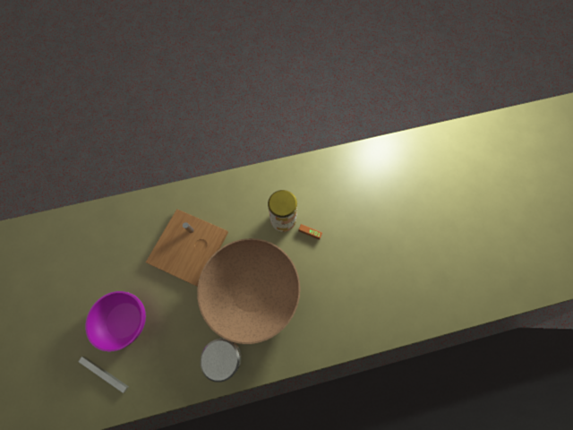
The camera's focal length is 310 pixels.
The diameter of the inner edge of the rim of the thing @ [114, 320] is 11.8 centimetres.
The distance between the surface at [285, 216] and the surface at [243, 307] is 24.1 centimetres.
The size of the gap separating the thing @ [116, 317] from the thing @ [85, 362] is 4.4 centimetres.
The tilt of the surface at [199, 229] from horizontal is 0°.
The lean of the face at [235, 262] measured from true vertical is 57°.
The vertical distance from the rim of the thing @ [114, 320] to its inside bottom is 3.9 centimetres.
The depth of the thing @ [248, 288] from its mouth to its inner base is 6.6 centimetres.
